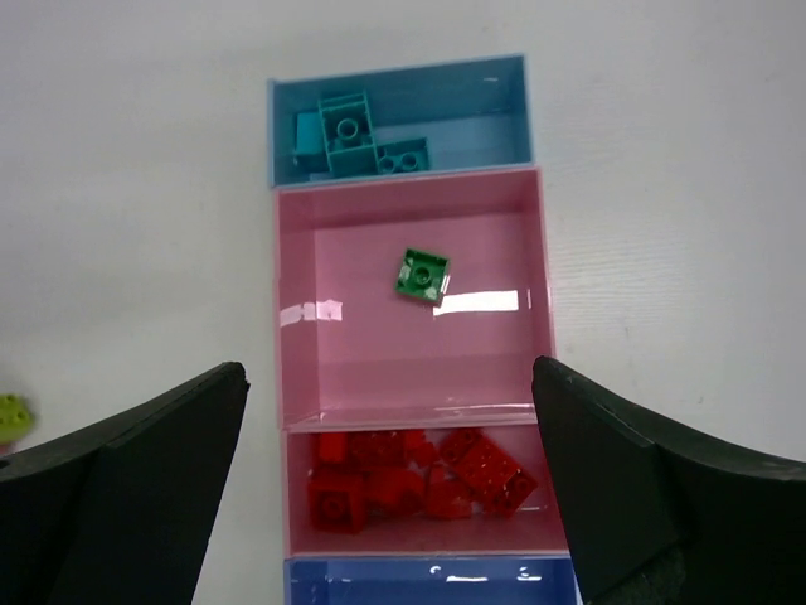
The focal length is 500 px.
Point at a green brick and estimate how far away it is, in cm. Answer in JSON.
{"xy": [423, 271], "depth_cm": 35.5}
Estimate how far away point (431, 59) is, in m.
0.391
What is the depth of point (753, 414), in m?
0.336
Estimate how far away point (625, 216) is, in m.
0.361
